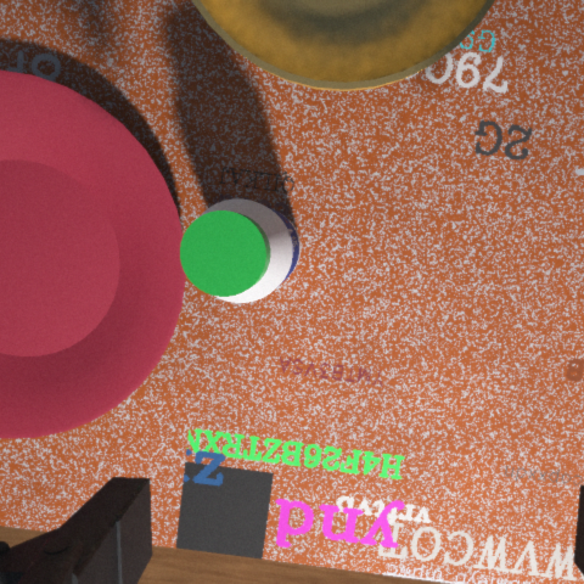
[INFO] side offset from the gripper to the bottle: Left: 4.0 centimeters.
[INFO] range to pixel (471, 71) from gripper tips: 23.0 centimeters.
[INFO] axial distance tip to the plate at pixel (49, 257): 15.0 centimeters.
